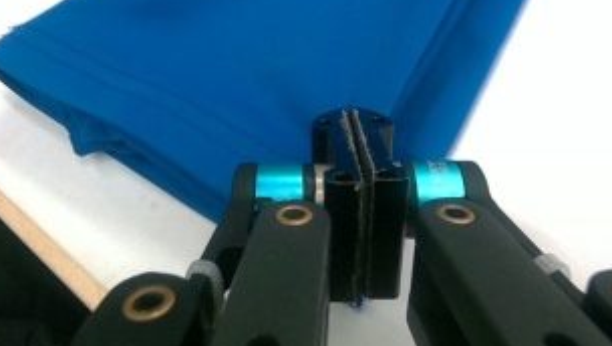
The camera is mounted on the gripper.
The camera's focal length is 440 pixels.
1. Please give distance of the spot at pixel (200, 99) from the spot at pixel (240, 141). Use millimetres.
27 mm
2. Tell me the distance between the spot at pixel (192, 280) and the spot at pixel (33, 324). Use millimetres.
274 mm
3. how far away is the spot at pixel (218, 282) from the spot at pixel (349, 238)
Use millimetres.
30 mm
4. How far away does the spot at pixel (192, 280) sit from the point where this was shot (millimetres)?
66 mm
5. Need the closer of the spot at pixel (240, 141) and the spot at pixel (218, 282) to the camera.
the spot at pixel (218, 282)
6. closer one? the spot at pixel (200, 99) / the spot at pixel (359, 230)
the spot at pixel (359, 230)
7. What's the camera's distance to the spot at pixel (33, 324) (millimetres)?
278 mm
